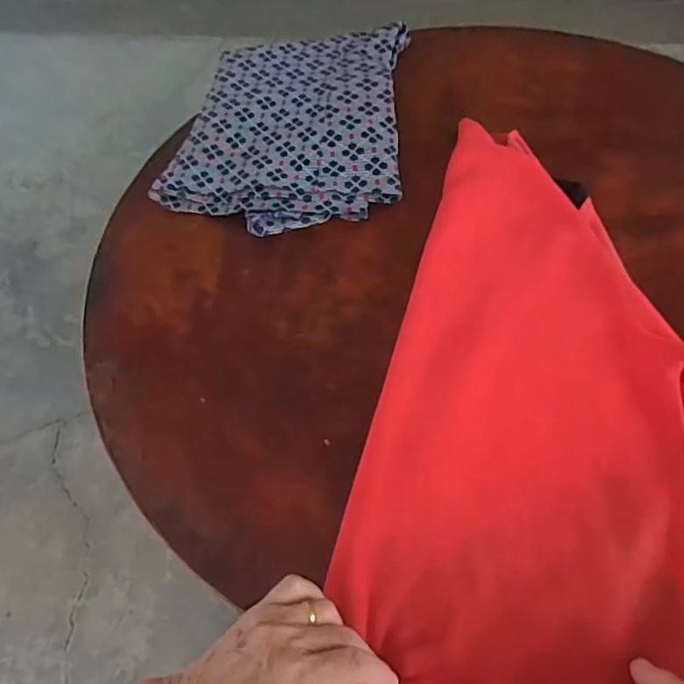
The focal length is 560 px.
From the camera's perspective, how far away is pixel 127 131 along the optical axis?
1.629m

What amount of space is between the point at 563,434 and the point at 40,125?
5.836ft

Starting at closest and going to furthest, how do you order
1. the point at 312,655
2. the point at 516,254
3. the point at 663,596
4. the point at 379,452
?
the point at 312,655
the point at 663,596
the point at 379,452
the point at 516,254

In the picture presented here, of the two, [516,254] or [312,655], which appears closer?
[312,655]

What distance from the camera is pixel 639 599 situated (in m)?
0.371

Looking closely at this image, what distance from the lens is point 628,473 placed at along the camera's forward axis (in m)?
0.421

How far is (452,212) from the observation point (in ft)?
1.912

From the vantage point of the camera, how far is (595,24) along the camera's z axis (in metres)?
1.994

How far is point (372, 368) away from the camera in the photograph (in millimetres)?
506

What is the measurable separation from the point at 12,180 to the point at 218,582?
4.981 feet

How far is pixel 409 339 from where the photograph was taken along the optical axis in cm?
50.7

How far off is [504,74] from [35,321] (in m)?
1.127

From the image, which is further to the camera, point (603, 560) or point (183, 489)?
point (183, 489)

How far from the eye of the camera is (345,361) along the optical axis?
1.683 ft

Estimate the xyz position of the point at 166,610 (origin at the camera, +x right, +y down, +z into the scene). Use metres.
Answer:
(-0.296, 0.452, 0.940)

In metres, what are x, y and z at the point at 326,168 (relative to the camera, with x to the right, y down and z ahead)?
(-0.017, -0.193, 0.622)

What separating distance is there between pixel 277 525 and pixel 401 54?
0.662m

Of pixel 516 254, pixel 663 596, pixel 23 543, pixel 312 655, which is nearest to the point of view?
pixel 312 655

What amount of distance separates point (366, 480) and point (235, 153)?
0.417 metres

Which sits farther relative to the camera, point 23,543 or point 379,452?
point 23,543

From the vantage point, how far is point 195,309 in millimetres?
562

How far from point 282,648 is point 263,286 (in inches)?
13.67

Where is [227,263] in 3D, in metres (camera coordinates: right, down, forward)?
(-0.122, -0.083, 0.594)
